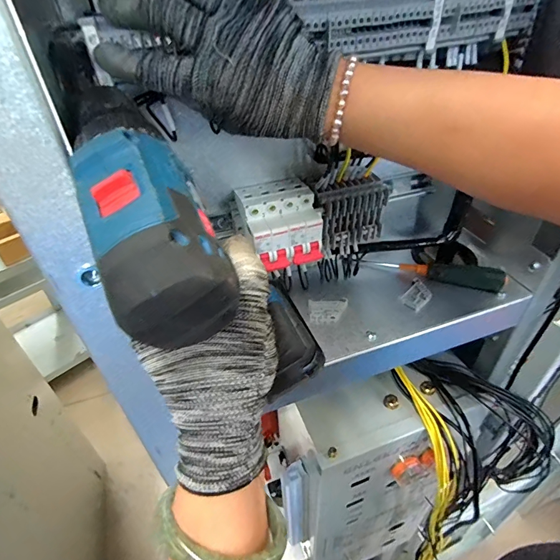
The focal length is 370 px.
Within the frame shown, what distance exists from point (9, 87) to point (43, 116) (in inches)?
0.62

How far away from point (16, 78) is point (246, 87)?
0.411 feet

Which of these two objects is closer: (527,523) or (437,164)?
(437,164)

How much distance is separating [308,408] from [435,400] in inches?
7.30

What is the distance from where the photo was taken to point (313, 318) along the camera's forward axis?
41.7 centimetres

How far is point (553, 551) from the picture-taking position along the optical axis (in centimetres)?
23.4

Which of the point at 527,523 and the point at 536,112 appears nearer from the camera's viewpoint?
the point at 536,112

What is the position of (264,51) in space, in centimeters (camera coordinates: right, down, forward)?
(-1.0, -14.5, 23.7)

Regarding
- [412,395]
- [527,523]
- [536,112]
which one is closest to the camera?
[536,112]

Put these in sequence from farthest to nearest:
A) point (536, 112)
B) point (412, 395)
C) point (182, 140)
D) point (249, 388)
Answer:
point (412, 395)
point (182, 140)
point (536, 112)
point (249, 388)

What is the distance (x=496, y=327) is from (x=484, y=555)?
5.372 feet

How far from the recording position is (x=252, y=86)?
0.239 meters

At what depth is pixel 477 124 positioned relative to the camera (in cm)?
22.7

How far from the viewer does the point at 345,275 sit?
474mm

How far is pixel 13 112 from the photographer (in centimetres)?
16.9

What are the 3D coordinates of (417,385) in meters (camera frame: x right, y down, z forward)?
(0.205, 0.158, 0.559)

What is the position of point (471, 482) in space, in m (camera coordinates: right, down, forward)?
(0.271, 0.287, 0.528)

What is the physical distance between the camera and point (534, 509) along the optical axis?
1.701m

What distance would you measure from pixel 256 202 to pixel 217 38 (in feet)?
0.511

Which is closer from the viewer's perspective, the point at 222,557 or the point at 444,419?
the point at 222,557

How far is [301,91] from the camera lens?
0.837 feet

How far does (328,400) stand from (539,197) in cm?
36.9

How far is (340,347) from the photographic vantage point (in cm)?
39.4
